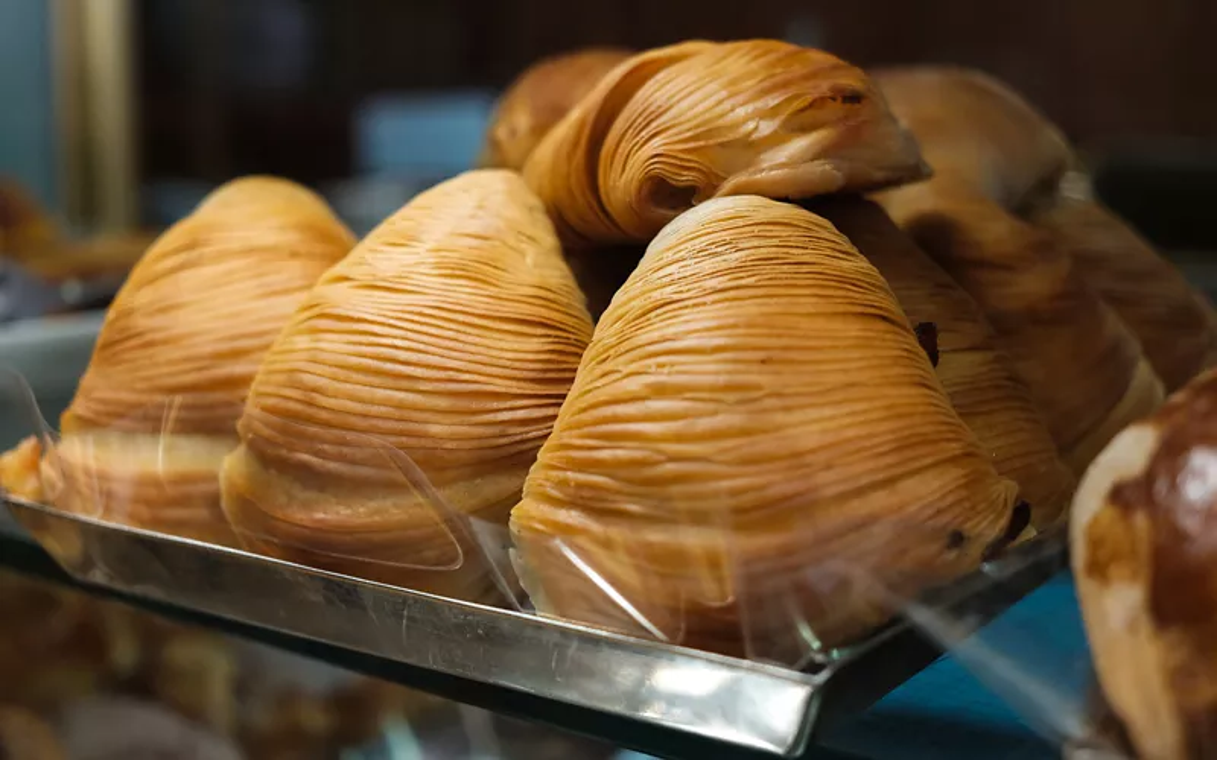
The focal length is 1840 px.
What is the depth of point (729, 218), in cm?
39.1
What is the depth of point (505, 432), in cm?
40.7
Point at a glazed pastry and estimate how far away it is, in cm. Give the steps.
Pixel: (753, 447)
Opposite edges: (525, 575), (922, 356)
Size in pixels = √((922 − 525)² + (575 − 356)²) = 453 px
Actual size ≈ 9.0 cm
Distance from the camera = focal length × actual size / size in pixels = 1840 × 9.0 / 453 = 36.6 cm
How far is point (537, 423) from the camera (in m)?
0.409
